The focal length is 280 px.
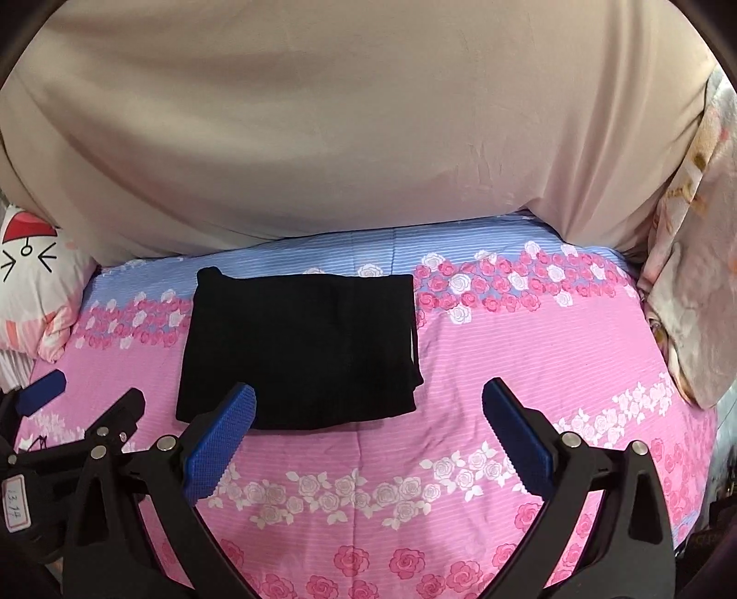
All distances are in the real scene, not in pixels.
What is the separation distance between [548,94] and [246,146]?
348mm

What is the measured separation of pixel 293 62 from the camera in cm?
17.4

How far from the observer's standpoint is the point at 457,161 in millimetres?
302

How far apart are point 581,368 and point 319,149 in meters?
0.434

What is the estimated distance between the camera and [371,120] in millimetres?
242

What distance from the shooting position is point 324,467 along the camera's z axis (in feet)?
0.895

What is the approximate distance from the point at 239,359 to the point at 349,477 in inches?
7.98

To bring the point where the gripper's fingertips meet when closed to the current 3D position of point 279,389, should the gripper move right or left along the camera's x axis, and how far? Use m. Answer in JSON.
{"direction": "left", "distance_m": 0.105}

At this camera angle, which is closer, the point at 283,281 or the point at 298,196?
the point at 298,196

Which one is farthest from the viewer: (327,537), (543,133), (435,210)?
(435,210)

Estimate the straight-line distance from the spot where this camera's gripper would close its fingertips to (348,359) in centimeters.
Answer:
21.5

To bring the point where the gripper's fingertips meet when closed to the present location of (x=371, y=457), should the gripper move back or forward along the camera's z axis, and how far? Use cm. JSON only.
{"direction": "forward", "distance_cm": 14.9}

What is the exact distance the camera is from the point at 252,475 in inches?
10.38

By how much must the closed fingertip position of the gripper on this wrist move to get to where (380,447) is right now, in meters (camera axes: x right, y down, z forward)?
(0.015, 0.126, 0.155)

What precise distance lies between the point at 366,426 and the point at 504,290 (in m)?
0.282

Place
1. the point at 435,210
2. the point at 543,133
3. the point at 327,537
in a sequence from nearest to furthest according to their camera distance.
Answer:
1. the point at 327,537
2. the point at 543,133
3. the point at 435,210

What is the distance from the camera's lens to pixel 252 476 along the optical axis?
0.263 meters

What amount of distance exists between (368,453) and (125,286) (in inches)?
24.72

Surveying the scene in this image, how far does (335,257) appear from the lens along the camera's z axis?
0.467 meters

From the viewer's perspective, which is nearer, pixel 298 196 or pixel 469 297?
pixel 298 196

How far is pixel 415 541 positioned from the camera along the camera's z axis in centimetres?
20.8

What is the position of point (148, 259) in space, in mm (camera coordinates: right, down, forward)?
(-514, -98, 522)

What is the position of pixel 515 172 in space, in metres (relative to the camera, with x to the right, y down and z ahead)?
(0.207, -0.178, 0.325)

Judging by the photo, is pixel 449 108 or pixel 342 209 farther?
pixel 342 209

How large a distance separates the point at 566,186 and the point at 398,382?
39.5cm

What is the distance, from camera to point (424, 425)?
0.296 meters

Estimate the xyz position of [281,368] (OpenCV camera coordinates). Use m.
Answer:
(-0.105, 0.085, 0.335)
